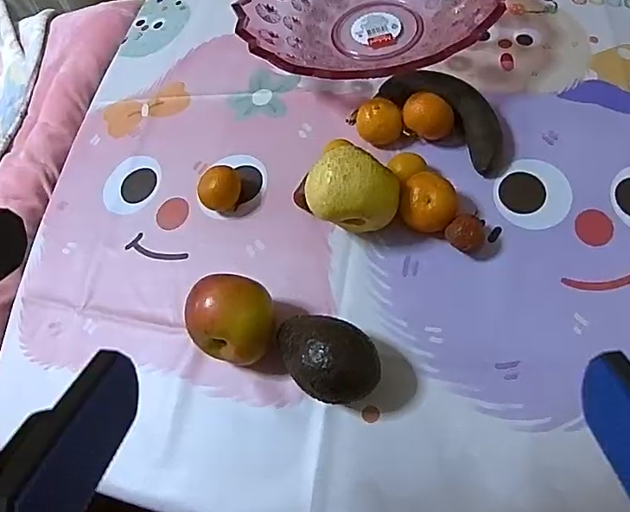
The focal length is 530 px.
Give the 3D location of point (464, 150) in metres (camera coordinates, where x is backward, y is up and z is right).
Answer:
(-0.442, 0.091, 0.130)

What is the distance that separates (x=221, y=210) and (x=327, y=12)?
0.265m

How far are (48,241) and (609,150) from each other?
1.820 feet

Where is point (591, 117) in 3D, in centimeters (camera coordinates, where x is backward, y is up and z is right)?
(-42.6, 12.4, 25.3)

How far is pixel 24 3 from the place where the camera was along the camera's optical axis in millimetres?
1516

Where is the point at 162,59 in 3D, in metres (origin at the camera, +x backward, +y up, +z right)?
(-0.588, 0.232, -0.189)

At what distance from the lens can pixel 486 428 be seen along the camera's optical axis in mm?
344

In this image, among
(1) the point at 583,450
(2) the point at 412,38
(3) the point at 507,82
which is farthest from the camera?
(2) the point at 412,38

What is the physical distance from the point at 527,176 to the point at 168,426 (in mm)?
359

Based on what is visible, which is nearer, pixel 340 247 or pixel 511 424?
pixel 511 424

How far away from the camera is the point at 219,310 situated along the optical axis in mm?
364

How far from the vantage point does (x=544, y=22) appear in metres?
0.488

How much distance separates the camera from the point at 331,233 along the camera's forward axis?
0.437m

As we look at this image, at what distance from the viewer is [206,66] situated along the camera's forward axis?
56.2 cm

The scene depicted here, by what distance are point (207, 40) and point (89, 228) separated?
263 millimetres

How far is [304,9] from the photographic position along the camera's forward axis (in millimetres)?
540

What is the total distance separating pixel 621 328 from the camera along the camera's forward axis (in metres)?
0.346

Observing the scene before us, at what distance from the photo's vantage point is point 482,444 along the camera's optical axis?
0.340m

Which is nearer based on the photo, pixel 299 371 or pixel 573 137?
pixel 299 371

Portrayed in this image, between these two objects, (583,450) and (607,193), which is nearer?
(583,450)

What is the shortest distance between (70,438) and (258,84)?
0.490 metres

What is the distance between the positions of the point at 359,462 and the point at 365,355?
8.1cm

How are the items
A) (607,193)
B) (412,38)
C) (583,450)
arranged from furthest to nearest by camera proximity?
(412,38)
(607,193)
(583,450)
